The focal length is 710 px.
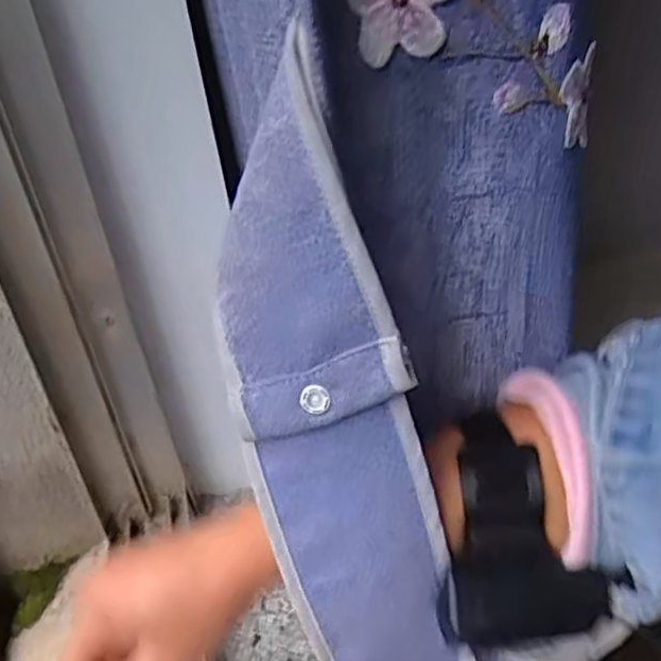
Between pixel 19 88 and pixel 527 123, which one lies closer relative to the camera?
pixel 527 123

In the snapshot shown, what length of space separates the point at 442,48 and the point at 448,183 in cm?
5.3

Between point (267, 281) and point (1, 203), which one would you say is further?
point (1, 203)

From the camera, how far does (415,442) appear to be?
0.947 feet

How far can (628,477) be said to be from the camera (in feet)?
0.92

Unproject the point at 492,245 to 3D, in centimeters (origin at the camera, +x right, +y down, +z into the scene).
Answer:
(7.2, -3.7, 32.0)

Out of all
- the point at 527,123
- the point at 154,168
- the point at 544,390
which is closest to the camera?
the point at 527,123

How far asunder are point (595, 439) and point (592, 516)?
38 mm

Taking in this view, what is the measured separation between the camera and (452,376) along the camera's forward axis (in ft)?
1.20

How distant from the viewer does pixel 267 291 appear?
26.7cm

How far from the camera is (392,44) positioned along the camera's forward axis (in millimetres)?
261

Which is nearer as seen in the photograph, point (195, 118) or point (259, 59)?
point (259, 59)

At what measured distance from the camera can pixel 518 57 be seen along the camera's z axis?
0.899ft

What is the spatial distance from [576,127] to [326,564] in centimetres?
21.1

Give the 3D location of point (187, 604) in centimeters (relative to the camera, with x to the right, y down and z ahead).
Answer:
(-6.2, 11.9, 30.0)

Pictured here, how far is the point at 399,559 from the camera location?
0.31 metres

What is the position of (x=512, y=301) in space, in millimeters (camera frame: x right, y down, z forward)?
(87, -13, 338)

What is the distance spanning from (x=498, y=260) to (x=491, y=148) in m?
0.05

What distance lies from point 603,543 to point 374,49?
225 mm

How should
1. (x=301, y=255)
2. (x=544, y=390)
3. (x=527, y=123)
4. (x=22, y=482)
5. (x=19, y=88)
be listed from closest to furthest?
(x=301, y=255), (x=527, y=123), (x=544, y=390), (x=19, y=88), (x=22, y=482)

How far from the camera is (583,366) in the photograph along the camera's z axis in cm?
33.8

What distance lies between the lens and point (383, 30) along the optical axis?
260 mm

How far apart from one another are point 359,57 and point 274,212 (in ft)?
0.20
